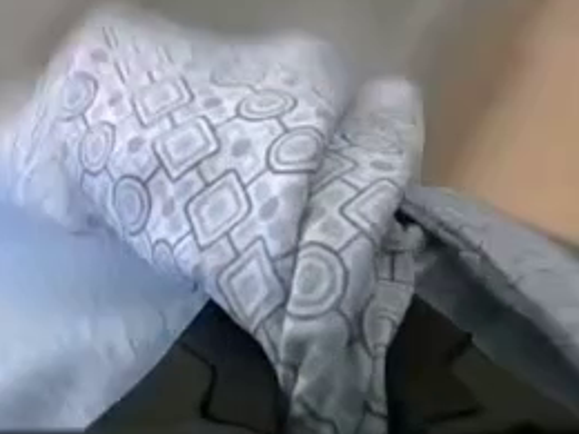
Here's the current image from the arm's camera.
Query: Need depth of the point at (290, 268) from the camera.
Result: roughly 0.086 m
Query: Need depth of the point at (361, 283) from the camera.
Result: roughly 0.082 m
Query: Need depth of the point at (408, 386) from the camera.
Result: roughly 0.068 m
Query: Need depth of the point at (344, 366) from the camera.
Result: roughly 0.076 m
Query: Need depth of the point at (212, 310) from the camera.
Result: roughly 0.084 m
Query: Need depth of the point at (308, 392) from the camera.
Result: roughly 0.077 m
